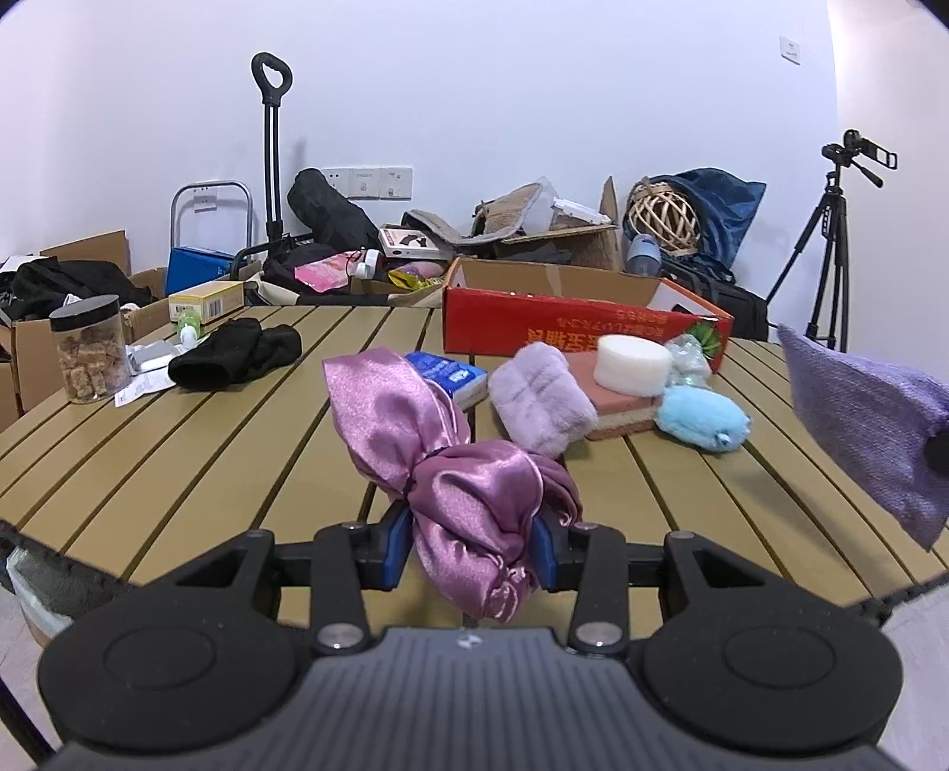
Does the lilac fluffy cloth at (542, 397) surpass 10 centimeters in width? no
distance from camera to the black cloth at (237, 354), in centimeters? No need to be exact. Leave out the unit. 37
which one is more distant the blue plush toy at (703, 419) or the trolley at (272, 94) trolley
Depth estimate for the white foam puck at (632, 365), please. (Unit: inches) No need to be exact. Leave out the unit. 12
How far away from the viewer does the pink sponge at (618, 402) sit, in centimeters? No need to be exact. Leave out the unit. 32
